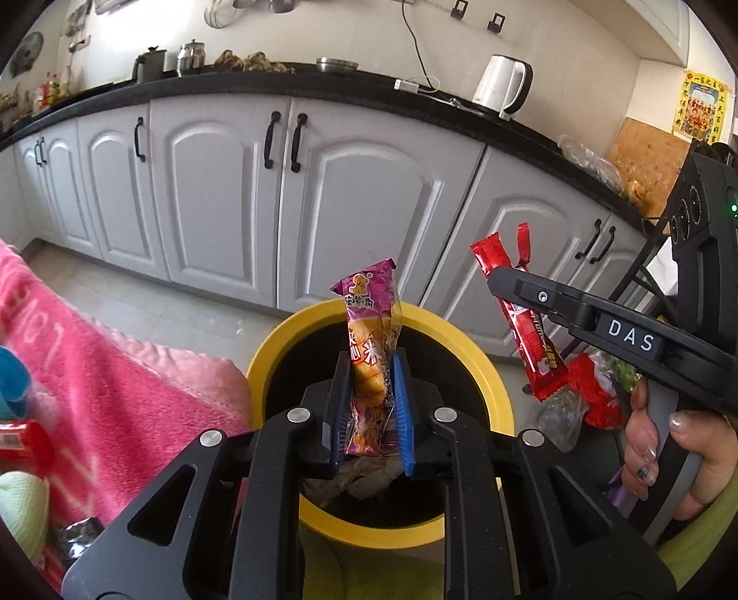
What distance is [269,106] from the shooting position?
447 mm

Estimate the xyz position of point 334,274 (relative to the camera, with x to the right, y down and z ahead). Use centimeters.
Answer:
(-8.9, -6.5, 72.5)

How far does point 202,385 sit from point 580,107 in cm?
141.1

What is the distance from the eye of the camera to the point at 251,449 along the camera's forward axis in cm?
7.0

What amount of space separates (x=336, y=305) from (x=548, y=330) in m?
0.80

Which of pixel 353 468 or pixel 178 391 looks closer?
pixel 178 391

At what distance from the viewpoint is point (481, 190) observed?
535 millimetres

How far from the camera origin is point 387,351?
0.12 meters

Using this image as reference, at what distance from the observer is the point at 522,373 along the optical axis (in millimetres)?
949

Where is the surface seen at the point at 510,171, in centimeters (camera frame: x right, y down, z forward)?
(29.3, -26.3, 49.6)

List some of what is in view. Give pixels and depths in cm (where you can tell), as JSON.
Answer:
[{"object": "yellow-rimmed bin", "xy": [479, 364], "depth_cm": 31.2}, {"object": "red snack wrapper", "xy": [530, 342], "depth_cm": 13.9}, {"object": "pink blanket", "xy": [113, 370]}, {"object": "purple snack wrapper", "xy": [368, 333], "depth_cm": 11.5}]

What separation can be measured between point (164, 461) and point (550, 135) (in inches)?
53.63

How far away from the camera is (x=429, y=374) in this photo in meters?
0.36

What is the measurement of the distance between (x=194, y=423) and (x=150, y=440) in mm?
36

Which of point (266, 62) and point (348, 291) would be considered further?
point (266, 62)

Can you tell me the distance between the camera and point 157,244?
70.3 centimetres

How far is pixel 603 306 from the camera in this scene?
84 mm
